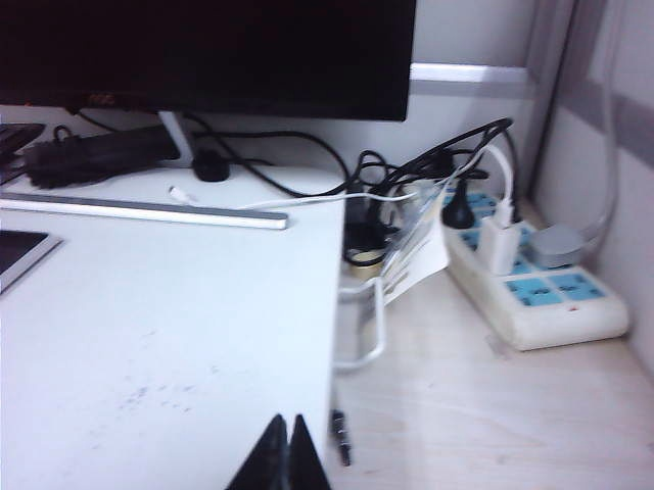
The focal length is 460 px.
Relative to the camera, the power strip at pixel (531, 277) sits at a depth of 0.390 metres.
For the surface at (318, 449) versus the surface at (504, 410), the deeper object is the surface at (504, 410).
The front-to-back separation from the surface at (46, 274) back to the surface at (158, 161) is 0.173 metres.
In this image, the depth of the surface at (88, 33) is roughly 0.393 metres.
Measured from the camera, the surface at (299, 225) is 0.414 metres away.
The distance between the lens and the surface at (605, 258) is 0.421 metres.
